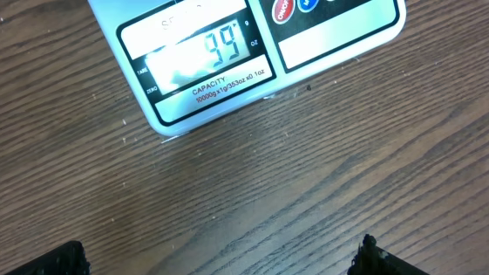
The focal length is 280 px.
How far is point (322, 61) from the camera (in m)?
0.15
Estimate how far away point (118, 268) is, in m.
0.18
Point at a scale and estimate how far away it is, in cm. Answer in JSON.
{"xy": [210, 53], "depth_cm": 14.9}
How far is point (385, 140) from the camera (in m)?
0.18
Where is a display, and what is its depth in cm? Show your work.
Position in the image: (186, 60)
Edges: (153, 75), (243, 35)
Apparent size = sqrt((243 - 153)**2 + (75 - 35)**2) = 98 px
True size ~ 5.2 cm
Distance = focal length * true size / apparent size = 280 * 5.2 / 98 = 14.9 cm
